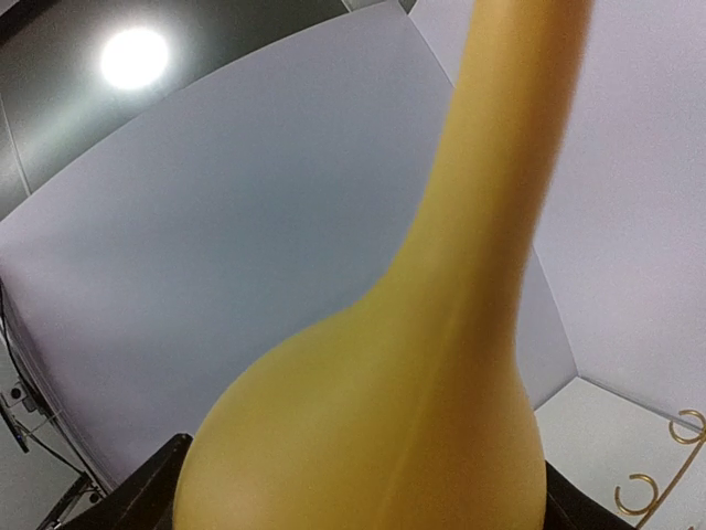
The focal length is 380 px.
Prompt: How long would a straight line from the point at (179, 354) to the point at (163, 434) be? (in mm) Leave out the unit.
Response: 181

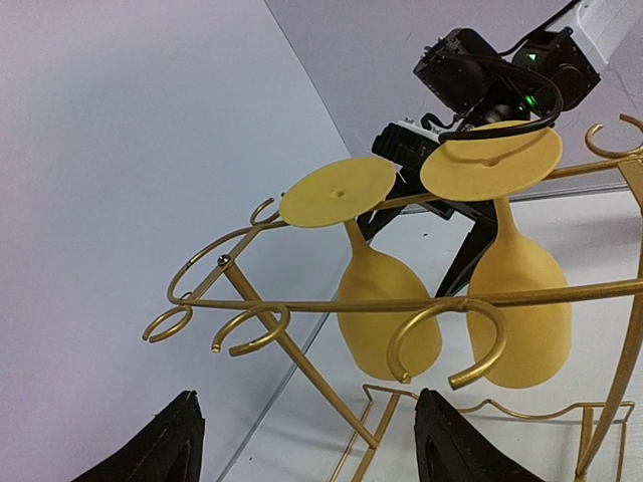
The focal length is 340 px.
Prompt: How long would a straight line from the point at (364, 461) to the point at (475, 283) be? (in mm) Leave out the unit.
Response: 308

